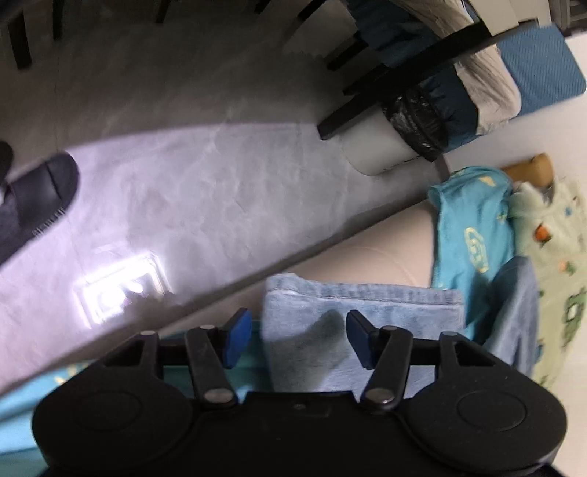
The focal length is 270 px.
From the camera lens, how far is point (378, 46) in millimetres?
659

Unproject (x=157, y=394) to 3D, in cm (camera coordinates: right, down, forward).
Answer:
(-3.6, 3.6, 5.5)

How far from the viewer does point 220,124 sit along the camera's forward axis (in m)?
0.580

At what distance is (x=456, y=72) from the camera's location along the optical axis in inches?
20.33

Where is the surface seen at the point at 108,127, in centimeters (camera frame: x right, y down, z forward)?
(-41.1, -26.6, 43.4)

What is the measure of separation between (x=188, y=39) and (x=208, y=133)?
34.2cm

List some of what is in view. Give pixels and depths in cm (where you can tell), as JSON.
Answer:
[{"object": "black bag", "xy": [400, 135], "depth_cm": 61.4}, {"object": "black slipper", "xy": [33, 198]}]

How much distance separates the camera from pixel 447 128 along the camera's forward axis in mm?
668

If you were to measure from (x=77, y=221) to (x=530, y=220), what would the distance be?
939 mm

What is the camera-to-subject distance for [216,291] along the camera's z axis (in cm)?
53.2

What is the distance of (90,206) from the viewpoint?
0.409 metres

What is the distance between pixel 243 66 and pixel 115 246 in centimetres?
58.4

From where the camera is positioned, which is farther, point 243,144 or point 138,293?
point 243,144

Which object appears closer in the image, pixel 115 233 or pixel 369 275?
pixel 369 275

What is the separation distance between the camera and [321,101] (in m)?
0.773

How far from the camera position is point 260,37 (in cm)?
68.2

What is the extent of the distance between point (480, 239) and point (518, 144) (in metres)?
0.813

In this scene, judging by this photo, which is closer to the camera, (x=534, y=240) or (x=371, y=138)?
(x=534, y=240)
